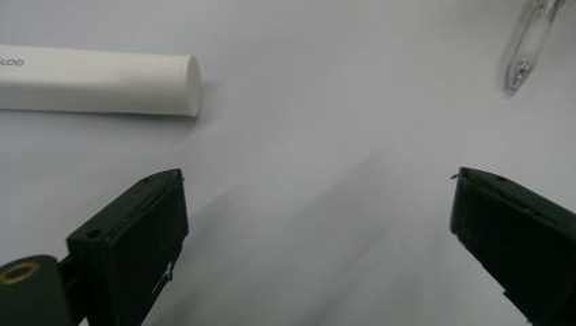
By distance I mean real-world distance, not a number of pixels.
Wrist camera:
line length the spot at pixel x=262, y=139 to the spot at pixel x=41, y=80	8.7 cm
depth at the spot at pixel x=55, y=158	11.9 cm
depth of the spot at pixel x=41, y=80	11.0 cm
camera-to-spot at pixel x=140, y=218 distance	6.6 cm
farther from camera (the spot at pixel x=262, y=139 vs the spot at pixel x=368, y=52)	the spot at pixel x=368, y=52
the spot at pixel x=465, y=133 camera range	14.4 cm
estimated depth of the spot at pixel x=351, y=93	14.7 cm
